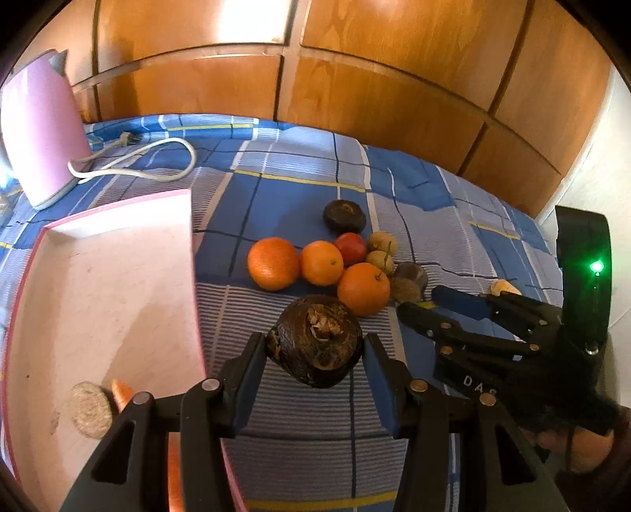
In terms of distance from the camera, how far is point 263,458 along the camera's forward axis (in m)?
0.11

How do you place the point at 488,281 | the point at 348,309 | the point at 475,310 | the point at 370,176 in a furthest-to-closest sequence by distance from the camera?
the point at 370,176 → the point at 488,281 → the point at 475,310 → the point at 348,309

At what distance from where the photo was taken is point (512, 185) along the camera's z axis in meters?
0.42

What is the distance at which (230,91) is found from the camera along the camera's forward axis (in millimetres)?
297

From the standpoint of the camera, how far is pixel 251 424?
0.400ft

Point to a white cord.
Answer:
(157,177)

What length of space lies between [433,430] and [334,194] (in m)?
0.26

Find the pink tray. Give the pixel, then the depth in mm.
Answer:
(111, 284), 148 mm

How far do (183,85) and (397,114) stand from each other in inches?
14.73

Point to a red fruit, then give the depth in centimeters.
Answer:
[350,248], 20.5 centimeters

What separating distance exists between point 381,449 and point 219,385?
119 millimetres

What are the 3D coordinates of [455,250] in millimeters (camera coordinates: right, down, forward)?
(174, -30, 260)

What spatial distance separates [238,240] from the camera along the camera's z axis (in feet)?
0.68

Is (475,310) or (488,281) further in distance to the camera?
(488,281)

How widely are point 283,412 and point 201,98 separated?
1.477ft

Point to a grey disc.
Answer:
(91,410)

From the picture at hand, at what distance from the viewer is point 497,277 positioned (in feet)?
0.82

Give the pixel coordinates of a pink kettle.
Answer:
(38,130)

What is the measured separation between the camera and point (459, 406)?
63 mm

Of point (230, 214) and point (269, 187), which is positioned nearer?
point (230, 214)

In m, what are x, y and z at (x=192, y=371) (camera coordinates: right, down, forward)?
(-0.076, 0.061, 0.130)

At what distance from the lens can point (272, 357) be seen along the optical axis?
113 mm

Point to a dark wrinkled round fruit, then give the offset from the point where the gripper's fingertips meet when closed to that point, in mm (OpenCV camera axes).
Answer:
(316, 340), offset (2, -5, -23)
